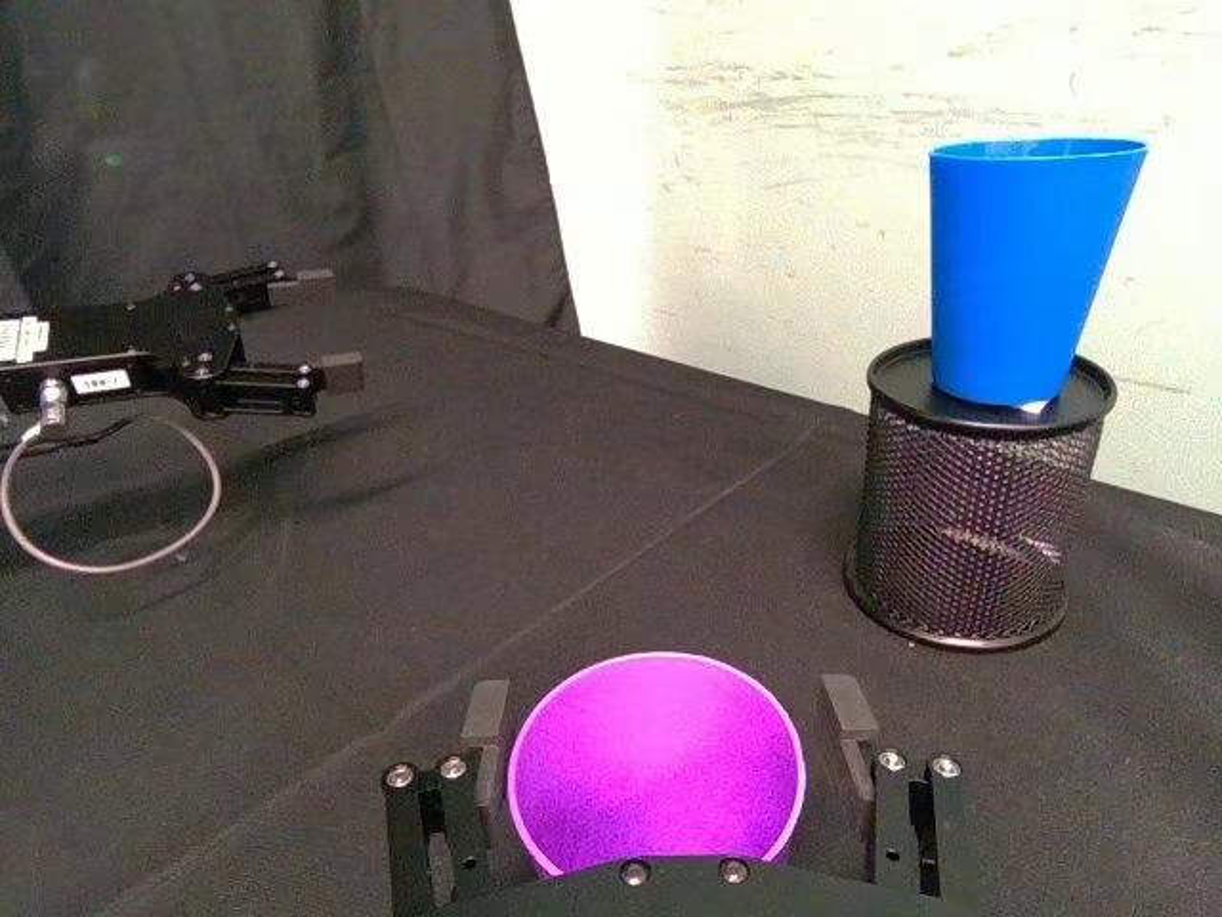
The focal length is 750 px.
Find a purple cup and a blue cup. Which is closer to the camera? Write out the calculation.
Purple cup: pixel (655, 753), depth ≈ 17.6 cm
Blue cup: pixel (1028, 211), depth ≈ 22.4 cm
Comparison: 17.6 < 22.4
Closer: purple cup
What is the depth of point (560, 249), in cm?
92.3
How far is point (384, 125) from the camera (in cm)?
82.0
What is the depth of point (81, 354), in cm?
32.7
